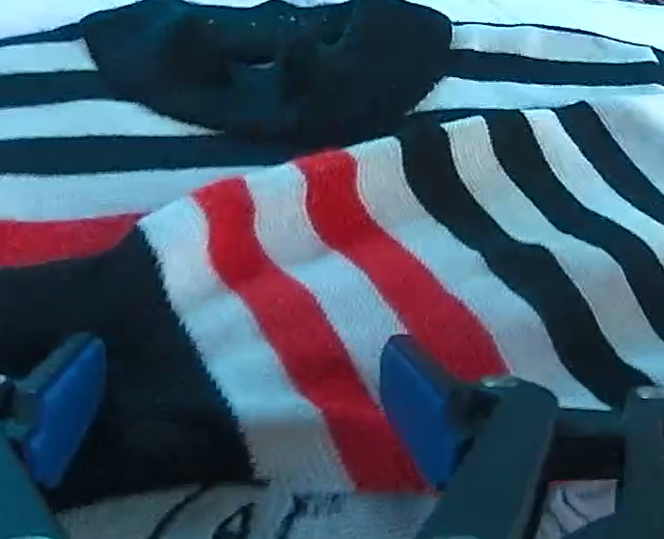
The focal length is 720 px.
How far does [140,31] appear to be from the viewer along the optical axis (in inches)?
10.48

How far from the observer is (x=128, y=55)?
0.256 metres

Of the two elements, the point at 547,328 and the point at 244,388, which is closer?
the point at 244,388

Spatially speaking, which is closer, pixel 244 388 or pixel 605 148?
pixel 244 388

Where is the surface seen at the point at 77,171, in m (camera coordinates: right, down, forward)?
(-0.079, -0.030, 0.211)

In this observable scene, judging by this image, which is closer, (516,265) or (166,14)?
(516,265)

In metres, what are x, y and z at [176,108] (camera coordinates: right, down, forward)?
(-0.054, -0.056, 0.242)

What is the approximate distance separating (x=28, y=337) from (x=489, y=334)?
0.118 meters

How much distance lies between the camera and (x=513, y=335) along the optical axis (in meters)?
0.192

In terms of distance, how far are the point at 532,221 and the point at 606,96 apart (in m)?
0.106

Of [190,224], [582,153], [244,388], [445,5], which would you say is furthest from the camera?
[445,5]

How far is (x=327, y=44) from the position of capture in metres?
0.282

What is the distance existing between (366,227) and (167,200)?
0.060 metres

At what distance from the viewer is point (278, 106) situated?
25.2 cm

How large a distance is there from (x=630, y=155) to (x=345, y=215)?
12.3cm

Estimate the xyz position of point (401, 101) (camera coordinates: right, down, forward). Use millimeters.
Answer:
(27, -63, 268)

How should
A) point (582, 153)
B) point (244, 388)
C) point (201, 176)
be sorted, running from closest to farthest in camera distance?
point (244, 388) < point (201, 176) < point (582, 153)

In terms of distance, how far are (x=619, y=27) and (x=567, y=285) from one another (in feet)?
0.753

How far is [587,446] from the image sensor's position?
0.313ft

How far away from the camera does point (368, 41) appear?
28.7 centimetres

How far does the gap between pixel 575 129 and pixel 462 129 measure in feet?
0.168

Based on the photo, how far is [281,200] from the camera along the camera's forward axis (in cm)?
20.8

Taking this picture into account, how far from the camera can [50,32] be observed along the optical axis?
26.0 centimetres
